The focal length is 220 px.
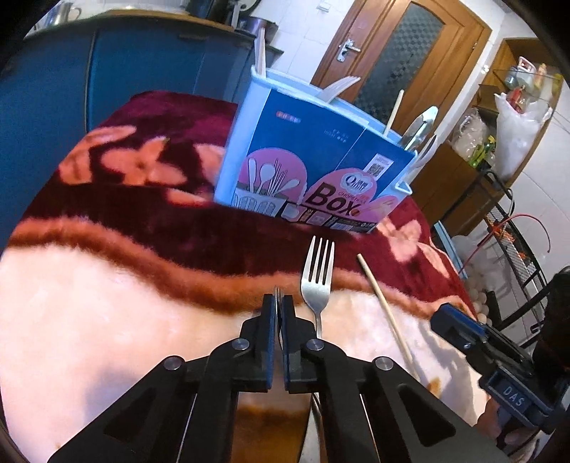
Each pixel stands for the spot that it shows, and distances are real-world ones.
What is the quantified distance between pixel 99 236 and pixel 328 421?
164 millimetres

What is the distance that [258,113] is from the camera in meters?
0.12

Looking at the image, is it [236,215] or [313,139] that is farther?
[236,215]

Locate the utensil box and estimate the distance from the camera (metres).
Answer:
(314, 164), 0.150 metres

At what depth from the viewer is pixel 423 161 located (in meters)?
0.20

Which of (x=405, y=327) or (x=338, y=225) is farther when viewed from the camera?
(x=338, y=225)

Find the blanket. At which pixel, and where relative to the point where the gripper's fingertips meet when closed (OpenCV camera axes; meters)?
(107, 321), offset (-0.096, 0.009, -0.043)

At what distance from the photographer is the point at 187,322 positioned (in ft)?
0.36

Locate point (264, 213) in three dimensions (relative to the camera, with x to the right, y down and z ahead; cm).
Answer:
(-1.4, -2.6, 19.5)

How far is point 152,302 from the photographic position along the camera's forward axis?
107 millimetres

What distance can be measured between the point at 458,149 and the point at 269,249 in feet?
4.36

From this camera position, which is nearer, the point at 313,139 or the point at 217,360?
the point at 217,360

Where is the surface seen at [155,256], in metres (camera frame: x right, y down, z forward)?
(-0.080, 0.009, 0.125)

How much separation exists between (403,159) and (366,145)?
38mm

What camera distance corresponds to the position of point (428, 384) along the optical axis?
0.13 meters

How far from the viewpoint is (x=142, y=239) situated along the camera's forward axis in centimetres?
12.8

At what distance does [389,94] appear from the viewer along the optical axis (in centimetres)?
103.4

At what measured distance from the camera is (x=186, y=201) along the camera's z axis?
16.5cm

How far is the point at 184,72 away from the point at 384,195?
2.576ft
